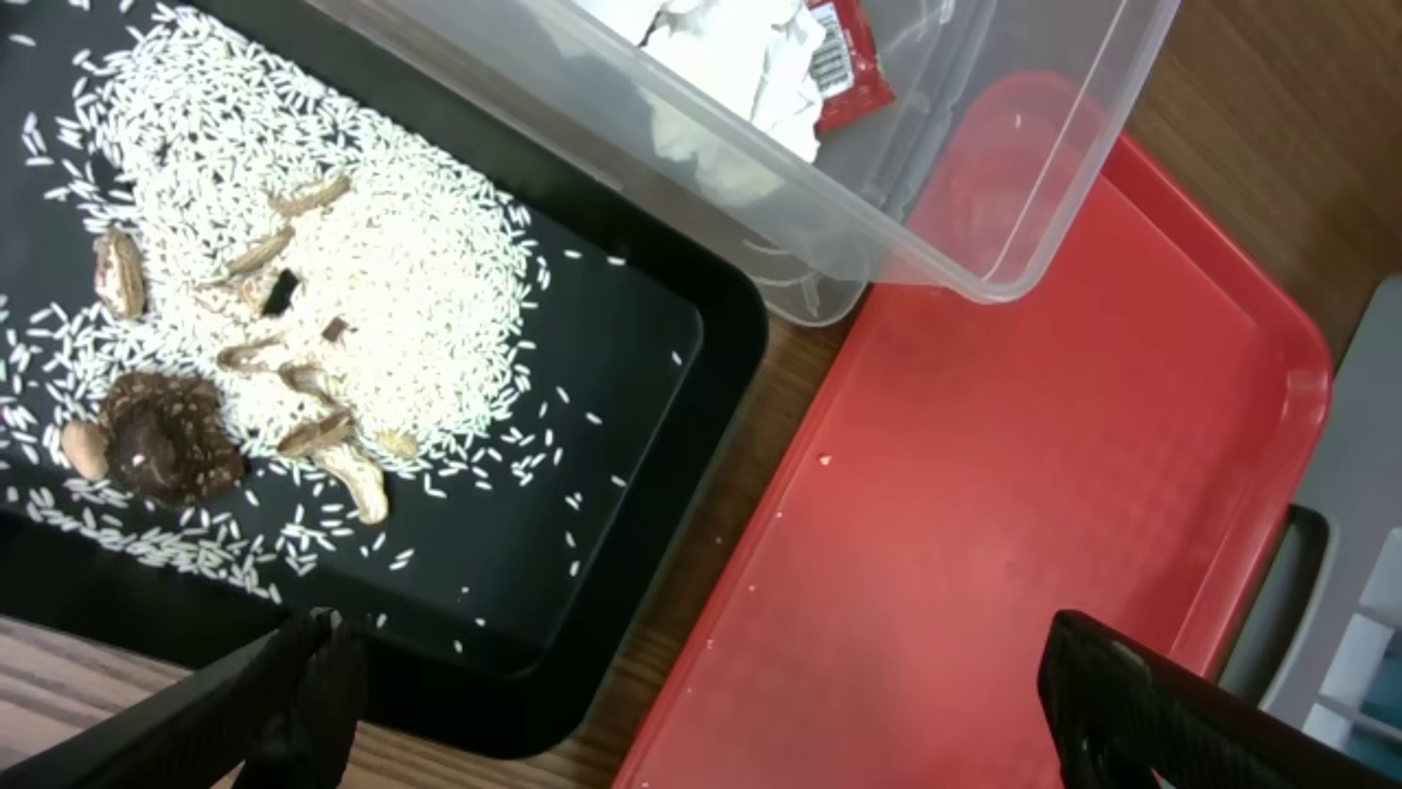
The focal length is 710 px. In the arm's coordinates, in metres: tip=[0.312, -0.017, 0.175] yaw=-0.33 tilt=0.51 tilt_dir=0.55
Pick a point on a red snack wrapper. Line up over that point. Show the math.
Red snack wrapper: pixel (855, 86)
Going straight down, the gripper lands at: (535, 453)
Error right in the image ≈ 0.126 m
Error up in the image ≈ 0.147 m
Image right, in the arm's axes = (cos(yaw), sin(yaw)) = (cos(-0.33), sin(-0.33)) = (0.946, -0.324)
Image up, in the arm's axes = (-sin(yaw), cos(yaw)) = (0.324, 0.946)
Move = error right × image right + error up × image up = 0.126 × (0.946, -0.324) + 0.147 × (0.324, 0.946) = (0.167, 0.098) m
Target = tip + move = (0.312, -0.017) + (0.167, 0.098) = (0.479, 0.081) m
Distance to move = √(0.167² + 0.098²) = 0.194 m
Lined up to begin with (within 0.02 m)? 0.194 ≥ 0.02, so no
